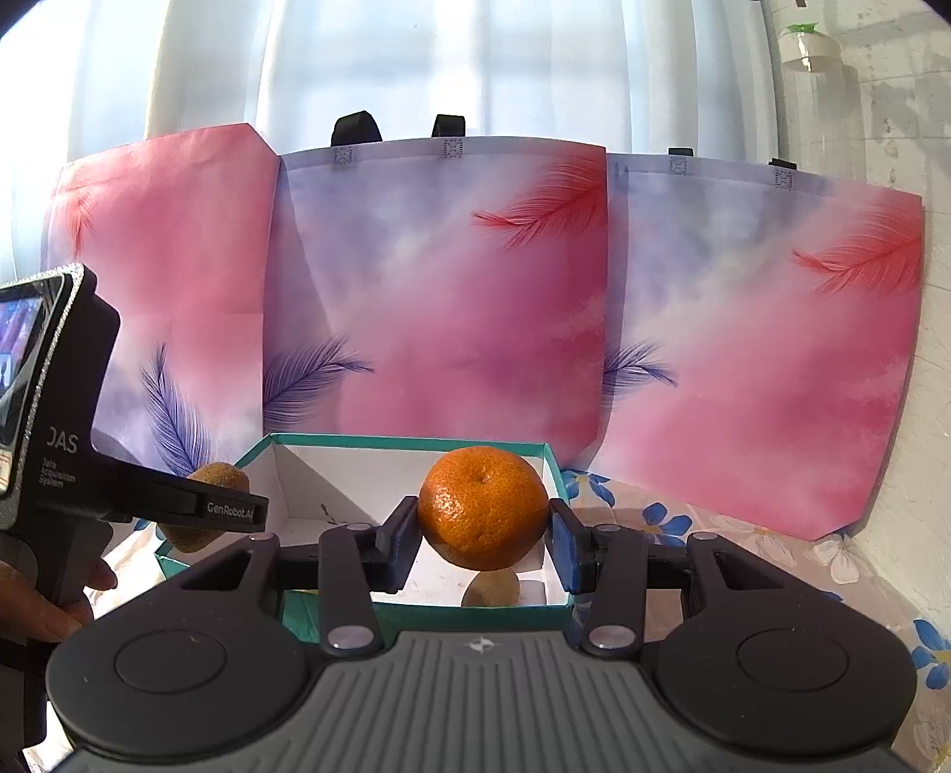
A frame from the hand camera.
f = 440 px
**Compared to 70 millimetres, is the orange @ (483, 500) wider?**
no

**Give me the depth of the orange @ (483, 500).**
12.0 centimetres

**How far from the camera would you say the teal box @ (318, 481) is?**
44.3 centimetres

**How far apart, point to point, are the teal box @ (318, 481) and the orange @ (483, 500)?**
37.1 centimetres

